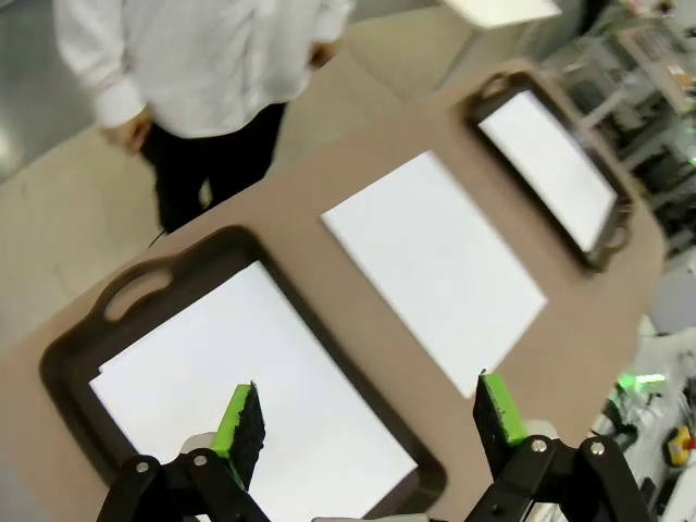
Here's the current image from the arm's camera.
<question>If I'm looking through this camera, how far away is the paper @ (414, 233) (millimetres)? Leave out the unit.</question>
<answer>518</answer>
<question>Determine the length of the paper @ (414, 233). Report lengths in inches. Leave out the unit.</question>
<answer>11.7</answer>
